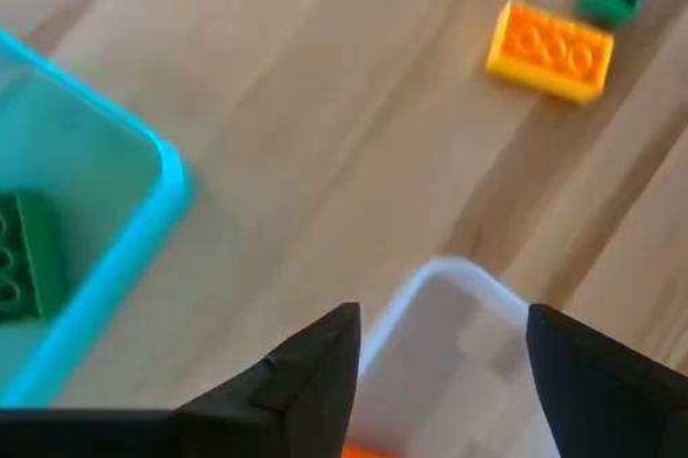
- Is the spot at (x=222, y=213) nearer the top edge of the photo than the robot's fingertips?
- Yes.
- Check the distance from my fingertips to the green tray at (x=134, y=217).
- 20.7 centimeters.
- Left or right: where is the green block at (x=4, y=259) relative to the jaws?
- Left.
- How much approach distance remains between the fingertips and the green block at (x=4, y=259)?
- 9.9 centimeters.
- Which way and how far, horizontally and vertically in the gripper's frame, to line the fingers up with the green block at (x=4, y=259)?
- Left by 20.7 centimeters, then down by 2.1 centimeters.
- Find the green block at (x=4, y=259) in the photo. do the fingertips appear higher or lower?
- Lower.
